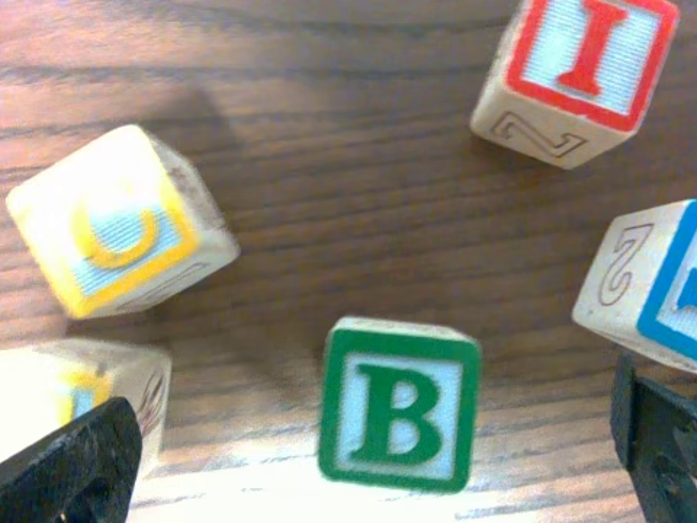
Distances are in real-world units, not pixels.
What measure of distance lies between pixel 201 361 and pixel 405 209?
0.066 m

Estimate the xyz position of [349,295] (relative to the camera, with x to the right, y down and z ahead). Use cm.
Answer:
(0.0, 0.9, 12.3)

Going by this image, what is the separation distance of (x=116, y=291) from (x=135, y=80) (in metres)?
0.065

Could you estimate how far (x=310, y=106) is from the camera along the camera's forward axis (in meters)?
0.126

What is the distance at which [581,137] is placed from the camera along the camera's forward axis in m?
0.101

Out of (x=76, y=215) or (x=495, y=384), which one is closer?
(x=76, y=215)

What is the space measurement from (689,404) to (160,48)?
14.5cm

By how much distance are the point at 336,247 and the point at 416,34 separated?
2.42 inches

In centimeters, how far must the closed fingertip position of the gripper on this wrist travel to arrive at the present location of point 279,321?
4.0

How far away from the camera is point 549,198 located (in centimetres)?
12.2

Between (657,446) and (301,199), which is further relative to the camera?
(301,199)

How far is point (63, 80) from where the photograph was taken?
0.424 feet

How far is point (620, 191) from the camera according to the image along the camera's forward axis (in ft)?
0.398

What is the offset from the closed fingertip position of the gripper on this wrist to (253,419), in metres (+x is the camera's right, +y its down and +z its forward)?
(-0.027, 0.006, 0.028)

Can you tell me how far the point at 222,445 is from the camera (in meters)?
0.123

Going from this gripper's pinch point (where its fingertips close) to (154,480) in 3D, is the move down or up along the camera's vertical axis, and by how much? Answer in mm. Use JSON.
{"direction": "down", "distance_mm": 22}

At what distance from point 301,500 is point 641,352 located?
94mm

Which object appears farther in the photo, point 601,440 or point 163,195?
point 601,440

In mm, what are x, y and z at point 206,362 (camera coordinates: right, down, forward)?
(-37, 26, 124)

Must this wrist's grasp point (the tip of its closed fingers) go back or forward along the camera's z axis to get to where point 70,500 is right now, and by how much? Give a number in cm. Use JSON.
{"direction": "back", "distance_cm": 1.9}

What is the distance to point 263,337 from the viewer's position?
0.124 metres

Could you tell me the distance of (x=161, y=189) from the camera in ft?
0.314

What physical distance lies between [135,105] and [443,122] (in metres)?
0.083

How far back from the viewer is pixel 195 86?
128 mm

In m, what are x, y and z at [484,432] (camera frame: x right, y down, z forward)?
(0.035, 0.044, 0.120)
